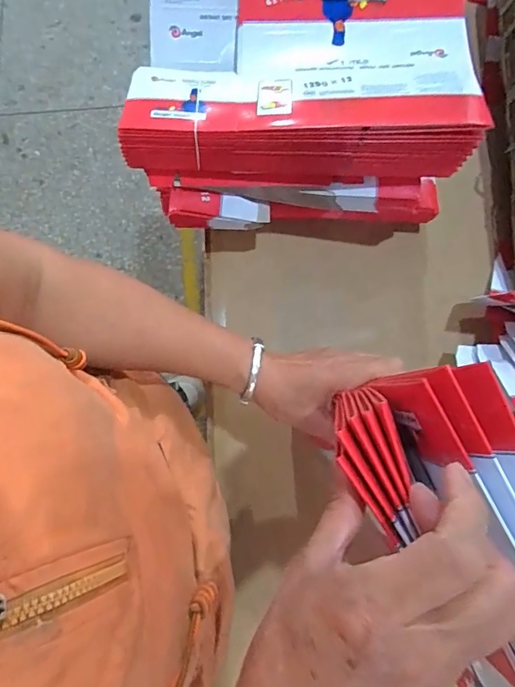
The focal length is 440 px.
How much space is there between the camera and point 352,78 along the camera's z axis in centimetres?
42.9

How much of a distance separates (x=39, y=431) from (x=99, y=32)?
5.244 ft

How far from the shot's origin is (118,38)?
4.286 ft

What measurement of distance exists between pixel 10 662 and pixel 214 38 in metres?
0.541

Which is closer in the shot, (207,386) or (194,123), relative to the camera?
(194,123)

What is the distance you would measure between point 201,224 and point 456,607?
0.433 metres

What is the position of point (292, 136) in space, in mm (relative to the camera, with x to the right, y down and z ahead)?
(34, -202, 409)

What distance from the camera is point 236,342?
37.7 centimetres

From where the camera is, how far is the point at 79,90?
127.4 cm

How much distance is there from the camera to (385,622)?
17.6 cm

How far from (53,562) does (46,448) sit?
40mm

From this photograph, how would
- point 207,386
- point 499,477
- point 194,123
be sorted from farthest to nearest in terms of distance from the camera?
point 207,386 > point 194,123 > point 499,477

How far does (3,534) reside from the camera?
0.162 meters

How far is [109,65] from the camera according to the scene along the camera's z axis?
1.259m

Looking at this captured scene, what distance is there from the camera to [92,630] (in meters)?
0.173

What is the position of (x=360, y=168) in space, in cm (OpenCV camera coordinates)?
(10.9, -18.8, 45.6)

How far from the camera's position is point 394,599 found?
17.7 cm

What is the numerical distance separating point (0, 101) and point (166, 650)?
5.152ft

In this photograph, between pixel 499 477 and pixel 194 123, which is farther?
pixel 194 123

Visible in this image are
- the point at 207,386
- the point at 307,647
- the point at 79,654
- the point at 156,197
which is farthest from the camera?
the point at 156,197

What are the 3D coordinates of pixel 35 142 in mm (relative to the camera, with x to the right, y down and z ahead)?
(-677, -615, 1252)

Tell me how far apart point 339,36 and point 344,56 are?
27mm

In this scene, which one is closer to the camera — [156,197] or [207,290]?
[207,290]
